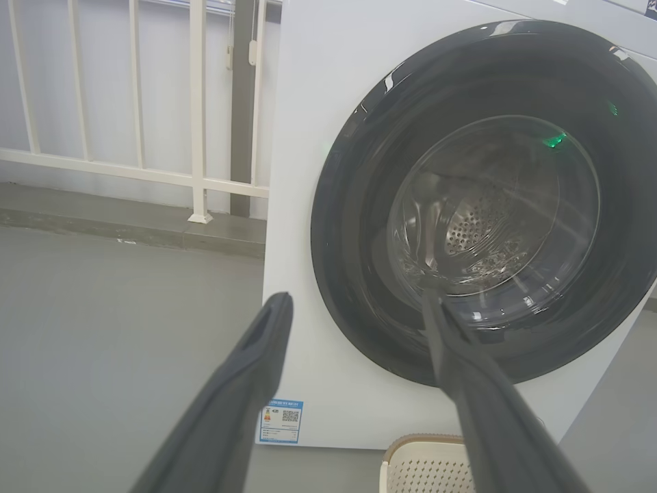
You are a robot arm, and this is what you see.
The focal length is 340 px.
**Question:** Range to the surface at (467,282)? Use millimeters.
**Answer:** Roughly 481 millimeters.

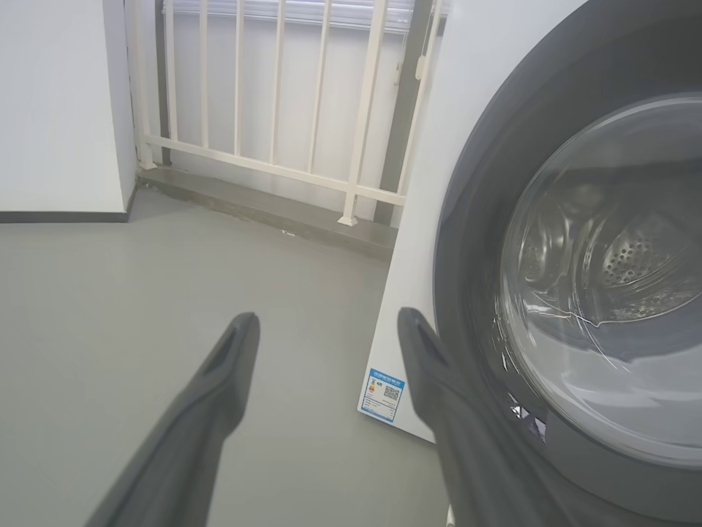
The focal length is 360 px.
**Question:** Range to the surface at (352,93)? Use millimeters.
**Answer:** Roughly 1229 millimeters.

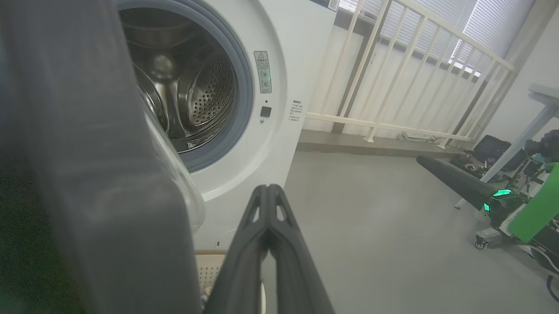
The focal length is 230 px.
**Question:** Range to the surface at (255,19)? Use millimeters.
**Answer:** Roughly 385 millimeters.

